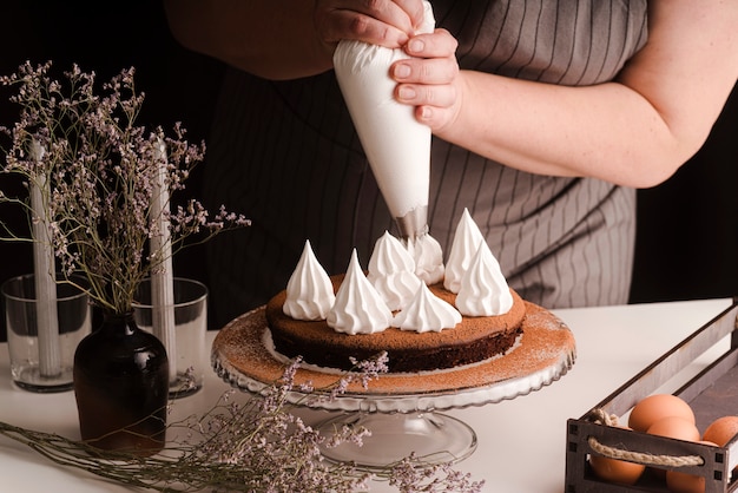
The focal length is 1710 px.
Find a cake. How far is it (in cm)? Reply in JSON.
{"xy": [400, 308], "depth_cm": 153.9}
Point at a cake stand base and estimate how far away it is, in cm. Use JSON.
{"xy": [400, 439], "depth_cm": 150.4}
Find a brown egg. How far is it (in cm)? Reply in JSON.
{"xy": [658, 411], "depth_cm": 142.3}
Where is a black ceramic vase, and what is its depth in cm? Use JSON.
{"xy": [122, 387], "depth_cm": 144.6}
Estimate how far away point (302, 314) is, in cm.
151.8
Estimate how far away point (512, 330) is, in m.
1.506
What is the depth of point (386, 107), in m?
1.569
